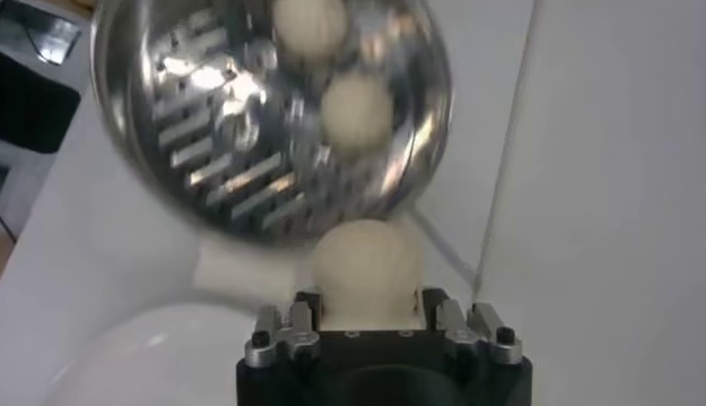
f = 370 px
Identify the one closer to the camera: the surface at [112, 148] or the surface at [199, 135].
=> The surface at [199, 135].
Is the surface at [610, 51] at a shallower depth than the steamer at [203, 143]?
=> No.
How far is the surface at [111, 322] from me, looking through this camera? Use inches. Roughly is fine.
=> 17 inches.
